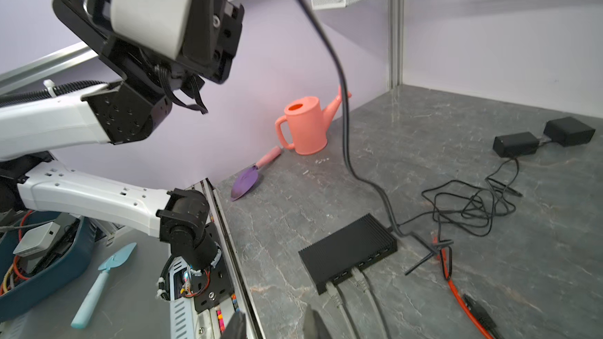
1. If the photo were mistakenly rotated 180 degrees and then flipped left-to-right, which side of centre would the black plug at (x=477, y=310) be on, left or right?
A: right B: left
A
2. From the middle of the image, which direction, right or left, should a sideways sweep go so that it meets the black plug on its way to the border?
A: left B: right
B
